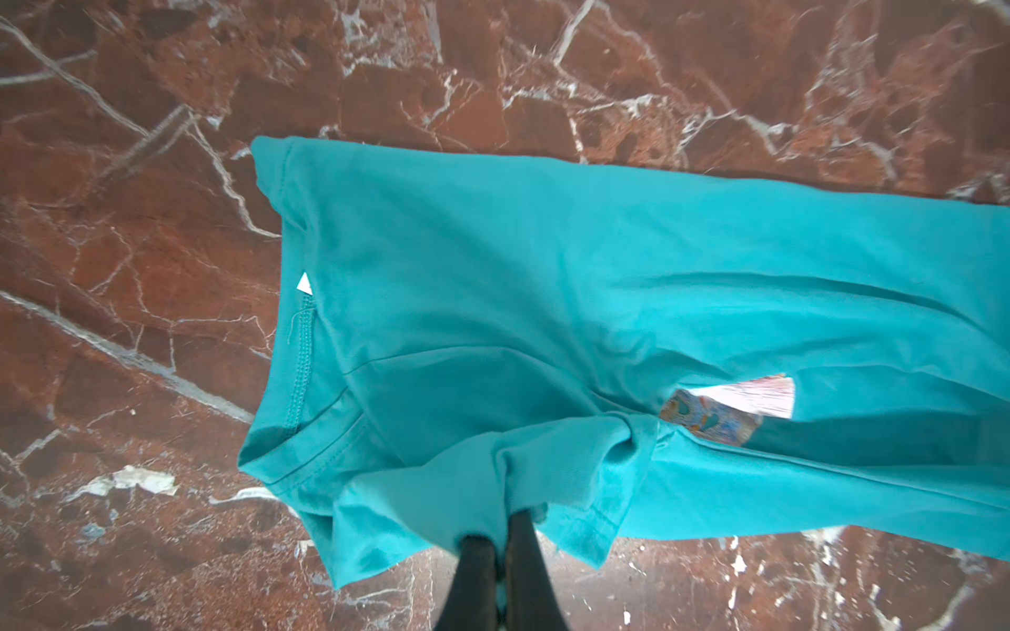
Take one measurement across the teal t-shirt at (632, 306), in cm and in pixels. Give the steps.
Real size ≈ 20.7 cm
Edges: (623, 534), (638, 169)
Size in pixels = sqrt((638 - 623)^2 + (534 - 169)^2) = 365 px
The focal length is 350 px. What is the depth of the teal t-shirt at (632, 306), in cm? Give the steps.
Depth = focal length * real size / size in pixels = 350 * 20.7 / 365 = 19.8 cm
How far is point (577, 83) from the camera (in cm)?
20.9
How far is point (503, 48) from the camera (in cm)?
20.4
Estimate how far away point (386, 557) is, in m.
0.194
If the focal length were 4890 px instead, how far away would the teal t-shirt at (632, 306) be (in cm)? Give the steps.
Depth = focal length * real size / size in pixels = 4890 * 20.7 / 365 = 277.3 cm
